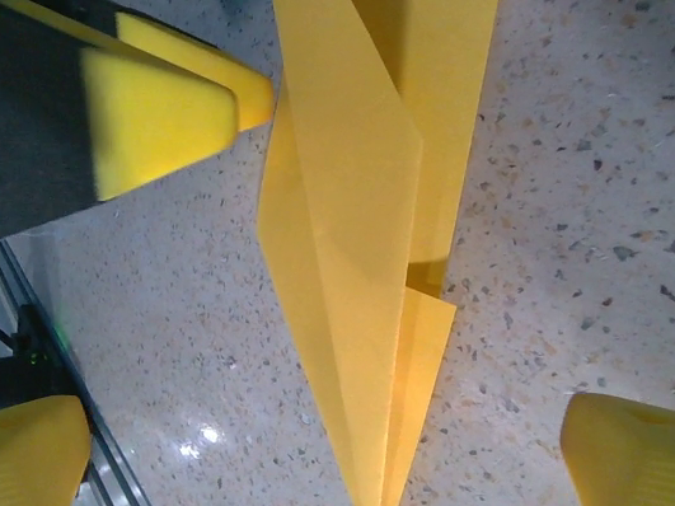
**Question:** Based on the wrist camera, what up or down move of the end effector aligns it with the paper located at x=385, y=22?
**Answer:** 6.4 cm up

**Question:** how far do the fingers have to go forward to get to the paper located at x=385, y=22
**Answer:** 10.0 cm

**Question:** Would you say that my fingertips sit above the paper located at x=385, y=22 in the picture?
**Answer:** no

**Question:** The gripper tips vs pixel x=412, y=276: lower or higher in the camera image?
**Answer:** lower

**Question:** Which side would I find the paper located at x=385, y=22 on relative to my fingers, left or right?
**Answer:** right

